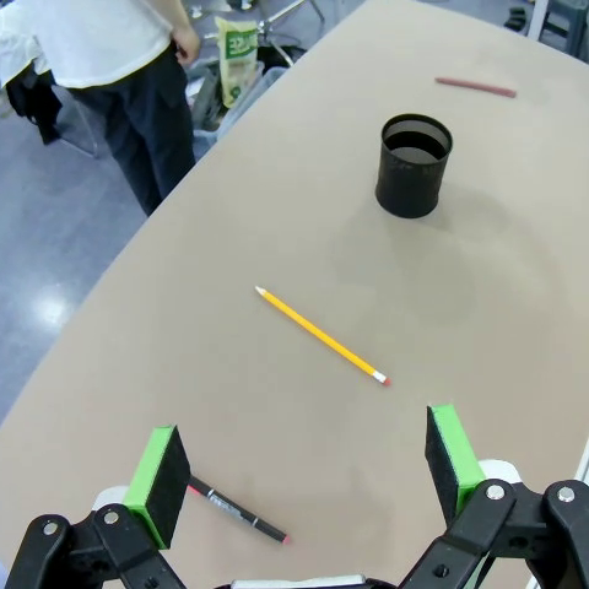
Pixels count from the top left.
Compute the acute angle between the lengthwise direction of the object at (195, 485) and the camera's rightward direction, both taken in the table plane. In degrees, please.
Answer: 30 degrees
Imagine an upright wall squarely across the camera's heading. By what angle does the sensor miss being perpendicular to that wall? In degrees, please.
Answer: 27 degrees
